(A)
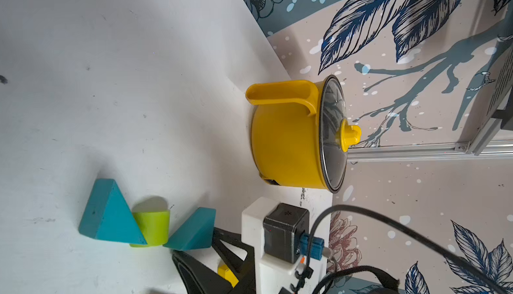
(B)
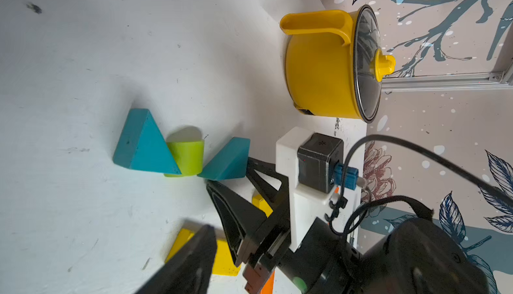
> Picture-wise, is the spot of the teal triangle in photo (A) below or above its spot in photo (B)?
below
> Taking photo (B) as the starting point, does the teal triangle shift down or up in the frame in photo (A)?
down
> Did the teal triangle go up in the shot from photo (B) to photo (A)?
no
